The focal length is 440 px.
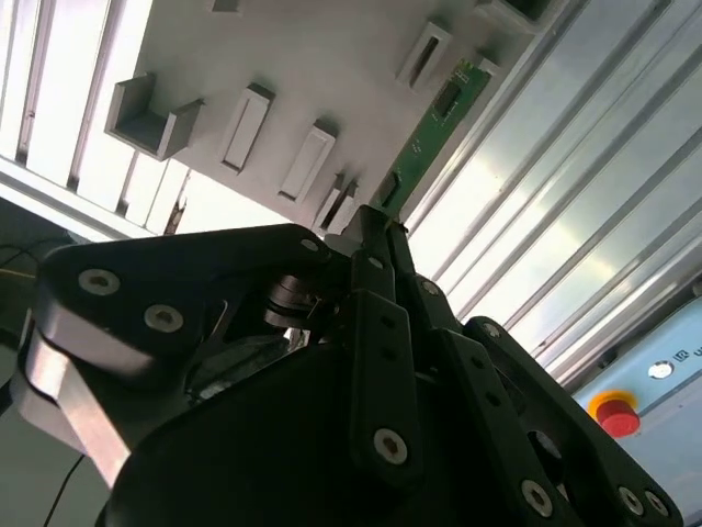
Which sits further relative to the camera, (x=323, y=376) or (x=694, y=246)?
(x=694, y=246)

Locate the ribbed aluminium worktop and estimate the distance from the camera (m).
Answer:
(569, 220), 0.312 m

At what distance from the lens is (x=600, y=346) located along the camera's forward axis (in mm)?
365

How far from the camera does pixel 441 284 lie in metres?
0.350

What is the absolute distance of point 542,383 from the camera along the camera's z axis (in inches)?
4.21

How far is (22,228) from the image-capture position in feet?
4.298

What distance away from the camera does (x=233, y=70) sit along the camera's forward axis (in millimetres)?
273

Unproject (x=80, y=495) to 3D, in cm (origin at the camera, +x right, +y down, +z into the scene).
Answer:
(-83.5, 73.1, 133.3)

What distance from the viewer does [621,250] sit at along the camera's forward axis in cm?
32.1

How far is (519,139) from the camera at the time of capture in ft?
0.944

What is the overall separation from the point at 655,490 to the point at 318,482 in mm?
73

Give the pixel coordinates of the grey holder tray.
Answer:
(296,66)

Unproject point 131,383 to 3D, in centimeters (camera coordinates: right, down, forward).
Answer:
(-3.6, 2.0, 7.1)

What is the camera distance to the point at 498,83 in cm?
24.8

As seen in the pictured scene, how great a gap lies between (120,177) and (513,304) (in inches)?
12.74

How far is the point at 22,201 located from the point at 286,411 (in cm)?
37.5

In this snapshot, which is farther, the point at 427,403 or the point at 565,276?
the point at 565,276

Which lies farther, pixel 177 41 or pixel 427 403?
pixel 177 41

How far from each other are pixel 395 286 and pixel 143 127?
0.735ft
